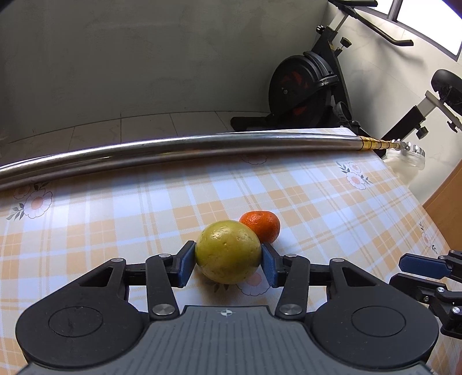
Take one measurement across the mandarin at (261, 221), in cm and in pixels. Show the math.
Physical span ~ 3.2 cm
Edge pixels: (250, 211), (277, 237)
Span in pixels = sqrt((277 - 250)**2 + (237 - 211)**2) = 37 px
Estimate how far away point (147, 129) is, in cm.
107.3
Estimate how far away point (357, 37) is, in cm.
81.0
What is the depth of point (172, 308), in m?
0.062
